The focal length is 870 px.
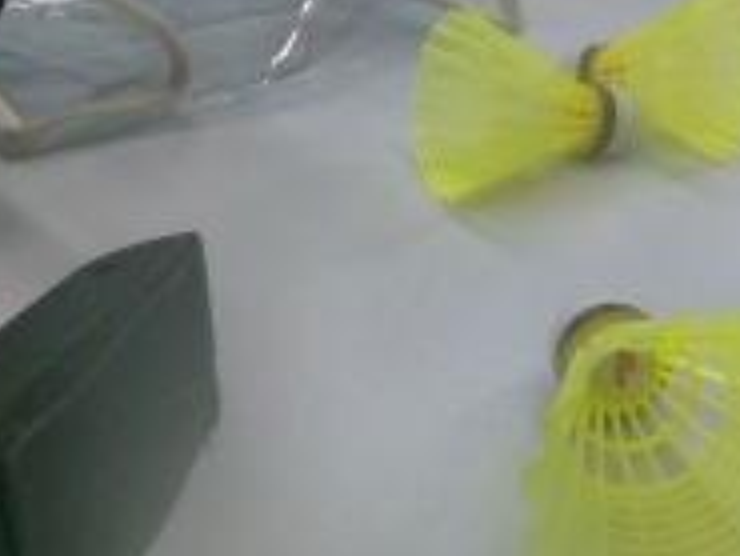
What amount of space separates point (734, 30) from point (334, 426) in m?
0.217

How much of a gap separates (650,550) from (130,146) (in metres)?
0.253

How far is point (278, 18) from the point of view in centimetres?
46.1

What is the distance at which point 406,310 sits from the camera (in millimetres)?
246

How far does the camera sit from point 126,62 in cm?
41.5

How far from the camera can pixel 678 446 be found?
0.614ft

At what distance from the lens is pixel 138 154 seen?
341mm

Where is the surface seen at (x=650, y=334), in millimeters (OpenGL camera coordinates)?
(52, -11, -157)

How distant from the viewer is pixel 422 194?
0.301 metres

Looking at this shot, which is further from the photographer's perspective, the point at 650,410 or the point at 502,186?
the point at 502,186

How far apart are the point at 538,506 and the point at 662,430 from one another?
0.059 m

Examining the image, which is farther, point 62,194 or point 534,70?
point 62,194

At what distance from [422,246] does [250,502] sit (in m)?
0.105

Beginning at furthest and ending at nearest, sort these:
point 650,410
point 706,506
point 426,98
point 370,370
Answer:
point 426,98
point 370,370
point 650,410
point 706,506

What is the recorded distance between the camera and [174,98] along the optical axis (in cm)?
35.9

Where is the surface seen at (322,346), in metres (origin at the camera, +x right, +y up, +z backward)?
(-0.011, -0.017, -0.236)

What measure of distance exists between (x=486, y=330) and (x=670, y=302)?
5.3 cm

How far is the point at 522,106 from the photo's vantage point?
27.7cm

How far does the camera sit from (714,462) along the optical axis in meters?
0.180

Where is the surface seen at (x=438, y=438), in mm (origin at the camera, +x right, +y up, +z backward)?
(16, -37, -204)

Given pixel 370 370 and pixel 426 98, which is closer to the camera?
pixel 370 370

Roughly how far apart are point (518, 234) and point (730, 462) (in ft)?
0.376

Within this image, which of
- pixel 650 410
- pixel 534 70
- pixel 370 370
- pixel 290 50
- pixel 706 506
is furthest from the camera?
pixel 290 50
